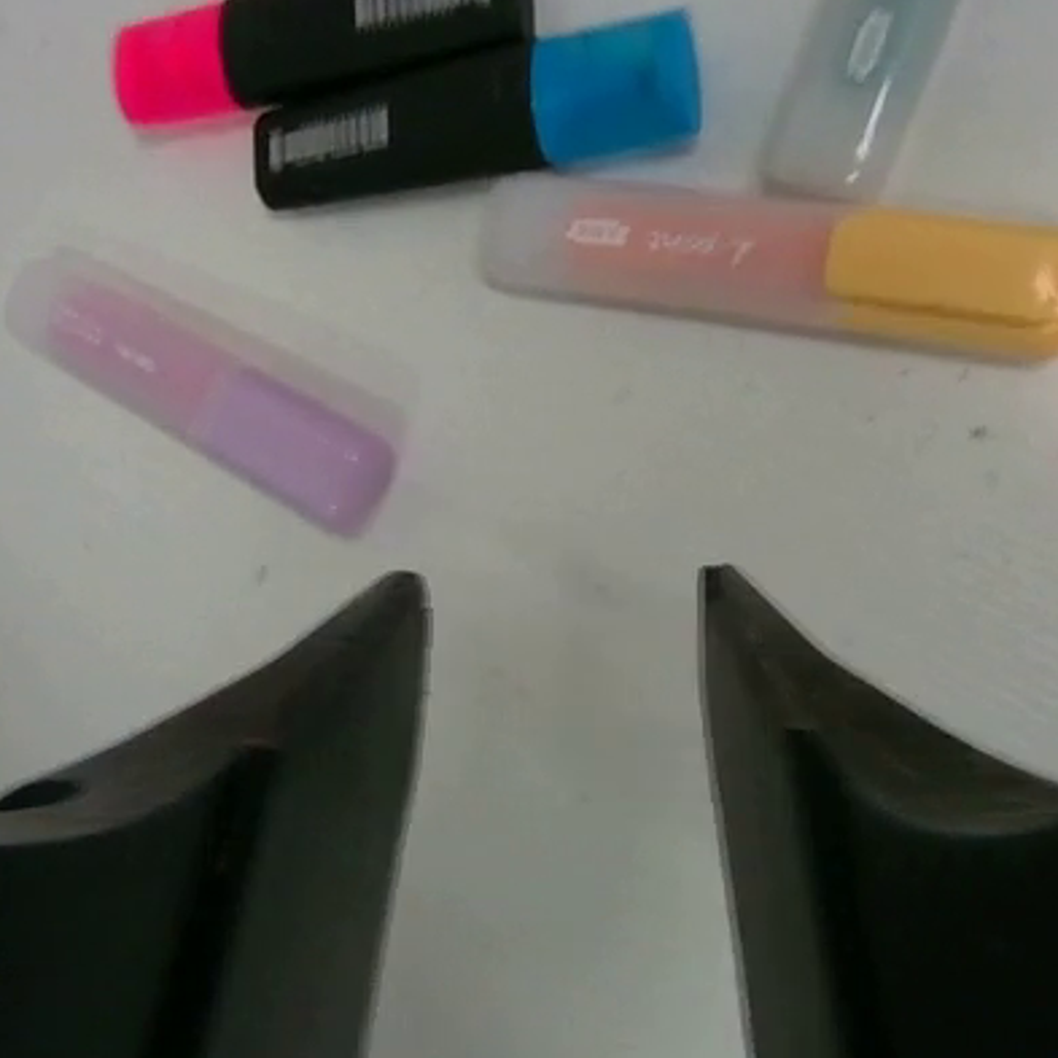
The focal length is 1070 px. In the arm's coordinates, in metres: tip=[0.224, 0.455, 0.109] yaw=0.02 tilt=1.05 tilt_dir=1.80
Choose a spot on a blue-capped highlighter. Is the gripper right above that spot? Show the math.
Blue-capped highlighter: at (615, 90)
Spot straight below the gripper: (701, 595)
Gap right in the image ≈ -0.008 m
Gap up in the image ≈ 0.099 m
Image right, in the arm's axes = (cos(yaw), sin(yaw)) = (cos(0.02), sin(0.02)) = (1.000, 0.020)
Image up, in the arm's axes = (-sin(yaw), cos(yaw)) = (-0.020, 1.000)
Move = gap right * image right + gap up * image up = -0.008 * (1.000, 0.020) + 0.099 * (-0.020, 1.000) = (-0.010, 0.099) m
Goal = tip + move = (0.224, 0.455) + (-0.010, 0.099) = (0.214, 0.554) m
Distance to move = sqrt((-0.010)^2 + 0.099^2) = 0.100 m
Lined up (within 0.02 m)? 0.100 >= 0.02, so no
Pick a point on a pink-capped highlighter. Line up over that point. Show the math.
Pink-capped highlighter: at (238, 399)
Spot straight below the gripper: (701, 595)
Gap right in the image ≈ -0.110 m
Gap up in the image ≈ 0.048 m
Image right, in the arm's axes = (cos(yaw), sin(yaw)) = (cos(0.02), sin(0.02)) = (1.000, 0.020)
Image up, in the arm's axes = (-sin(yaw), cos(yaw)) = (-0.020, 1.000)
Move = gap right * image right + gap up * image up = -0.110 * (1.000, 0.020) + 0.048 * (-0.020, 1.000) = (-0.111, 0.046) m
Goal = tip + move = (0.224, 0.455) + (-0.111, 0.046) = (0.113, 0.501) m
Distance to move = sqrt((-0.111)^2 + 0.046^2) = 0.120 m
Lined up already (within 0.02 m)? 0.120 >= 0.02, so no
